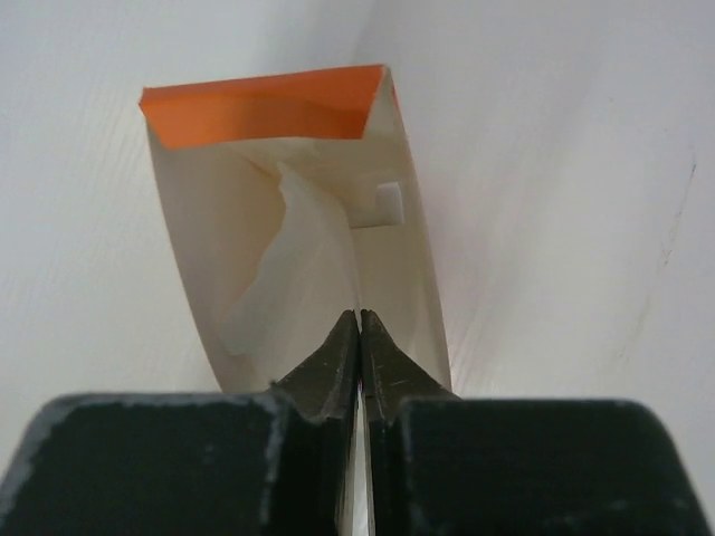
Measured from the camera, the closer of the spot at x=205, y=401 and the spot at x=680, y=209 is the spot at x=205, y=401.
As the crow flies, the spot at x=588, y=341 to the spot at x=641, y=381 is 3 centimetres.
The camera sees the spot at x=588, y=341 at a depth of 22 centimetres.
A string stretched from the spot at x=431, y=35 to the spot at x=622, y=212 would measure 13 centimetres.
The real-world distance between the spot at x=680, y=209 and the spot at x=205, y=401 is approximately 26 centimetres.
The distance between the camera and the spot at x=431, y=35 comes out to 22 centimetres.
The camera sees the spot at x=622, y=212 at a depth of 22 centimetres.
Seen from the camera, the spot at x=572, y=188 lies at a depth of 22 centimetres.
